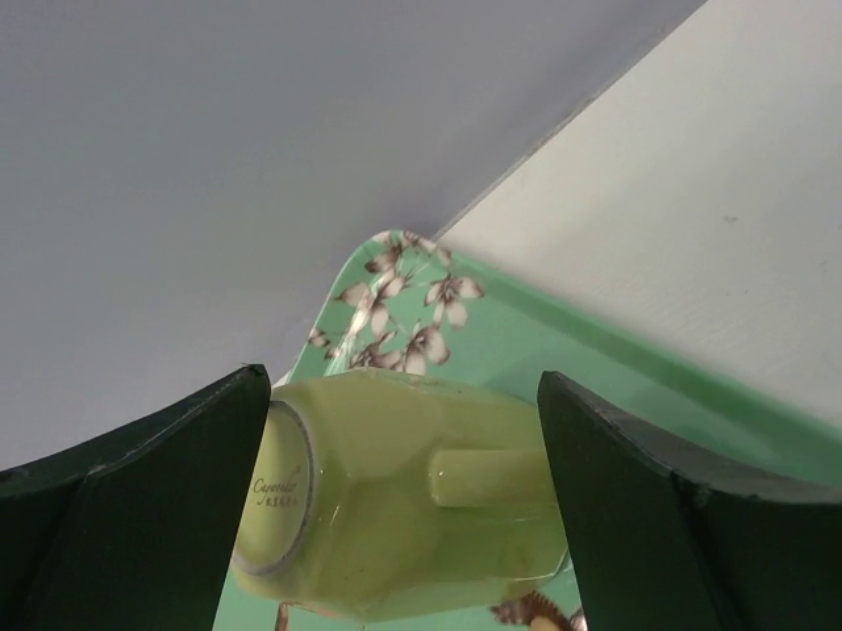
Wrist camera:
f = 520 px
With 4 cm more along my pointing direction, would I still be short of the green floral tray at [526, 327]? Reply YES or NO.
YES
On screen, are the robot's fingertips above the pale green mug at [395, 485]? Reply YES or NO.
YES
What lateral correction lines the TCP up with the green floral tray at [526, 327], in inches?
2.1 in right
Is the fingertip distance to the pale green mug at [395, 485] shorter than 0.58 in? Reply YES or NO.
NO
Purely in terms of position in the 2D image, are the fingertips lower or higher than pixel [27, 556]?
higher
